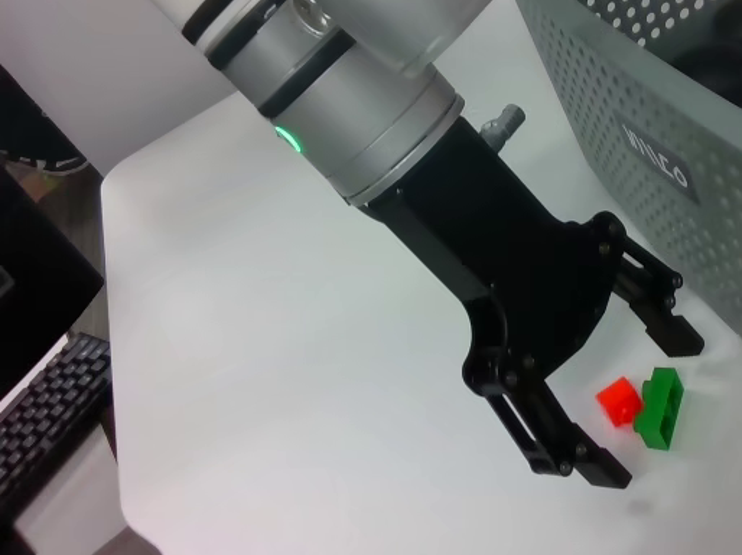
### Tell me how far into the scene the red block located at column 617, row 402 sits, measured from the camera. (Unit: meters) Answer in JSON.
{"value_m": 0.37}

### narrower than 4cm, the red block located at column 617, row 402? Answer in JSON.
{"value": true}

